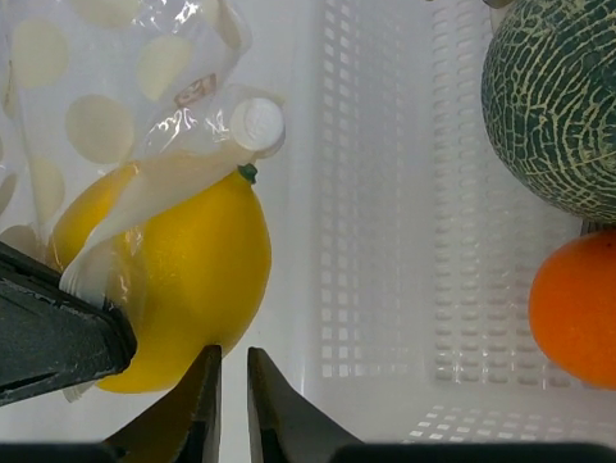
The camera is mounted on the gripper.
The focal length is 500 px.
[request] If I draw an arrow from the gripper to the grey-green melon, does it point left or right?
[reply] right
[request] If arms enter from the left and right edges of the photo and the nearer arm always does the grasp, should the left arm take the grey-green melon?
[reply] no
